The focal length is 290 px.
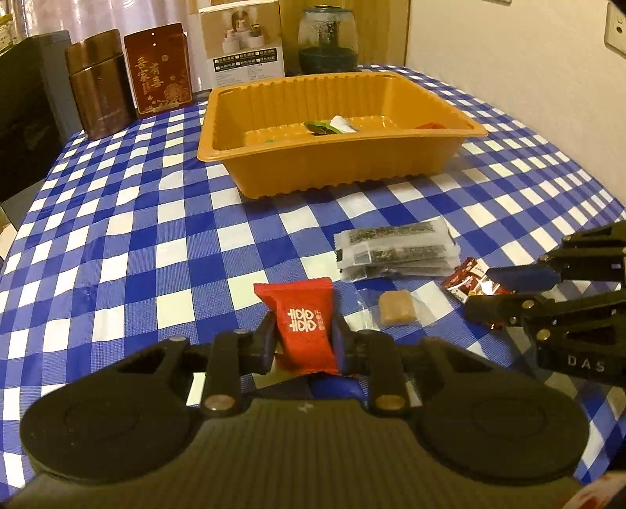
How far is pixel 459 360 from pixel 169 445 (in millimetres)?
81

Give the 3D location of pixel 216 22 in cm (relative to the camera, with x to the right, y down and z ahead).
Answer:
(-14.4, -36.4, 35.2)

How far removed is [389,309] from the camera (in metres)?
0.172

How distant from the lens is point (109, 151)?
1.199ft

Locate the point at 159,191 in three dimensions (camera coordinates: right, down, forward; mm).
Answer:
(-155, -60, 280)

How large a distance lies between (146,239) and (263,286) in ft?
0.459

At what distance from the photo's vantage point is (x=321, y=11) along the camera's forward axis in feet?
1.374

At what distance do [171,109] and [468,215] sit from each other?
0.507 meters

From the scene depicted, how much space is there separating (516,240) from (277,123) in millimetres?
325

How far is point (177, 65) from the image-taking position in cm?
40.4

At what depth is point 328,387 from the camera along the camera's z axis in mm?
148

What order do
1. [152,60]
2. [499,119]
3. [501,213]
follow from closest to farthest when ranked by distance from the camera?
[501,213] → [152,60] → [499,119]

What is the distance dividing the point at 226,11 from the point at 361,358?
0.507m

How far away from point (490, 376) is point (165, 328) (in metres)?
0.183

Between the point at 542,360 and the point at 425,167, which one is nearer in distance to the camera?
the point at 542,360

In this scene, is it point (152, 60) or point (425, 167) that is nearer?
point (425, 167)

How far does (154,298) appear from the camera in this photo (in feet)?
0.621

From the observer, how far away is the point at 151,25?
0.885 m

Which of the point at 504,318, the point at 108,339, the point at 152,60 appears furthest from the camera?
the point at 152,60

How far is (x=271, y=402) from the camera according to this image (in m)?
0.061

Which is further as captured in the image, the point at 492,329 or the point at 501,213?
the point at 501,213

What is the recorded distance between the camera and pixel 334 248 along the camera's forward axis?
0.224 meters

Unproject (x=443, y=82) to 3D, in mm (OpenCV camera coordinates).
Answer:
(345, -413, 582)
